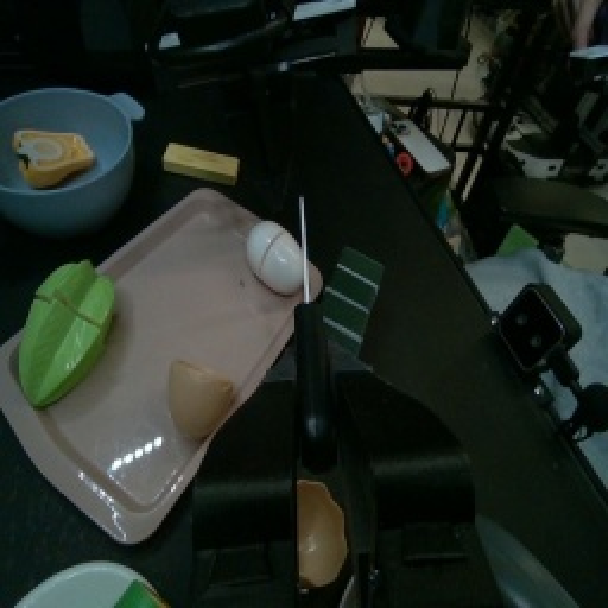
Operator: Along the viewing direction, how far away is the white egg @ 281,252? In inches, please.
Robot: Estimated at 13.6 inches.
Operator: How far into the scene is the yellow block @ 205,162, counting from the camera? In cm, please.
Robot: About 44.8 centimeters.
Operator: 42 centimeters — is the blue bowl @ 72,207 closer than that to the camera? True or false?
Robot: true
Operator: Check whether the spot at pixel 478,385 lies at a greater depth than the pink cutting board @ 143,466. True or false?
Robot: true
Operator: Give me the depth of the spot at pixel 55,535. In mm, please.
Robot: The depth is 236 millimeters.
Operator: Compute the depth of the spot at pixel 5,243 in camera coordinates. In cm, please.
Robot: I'd say 35.3 centimeters.
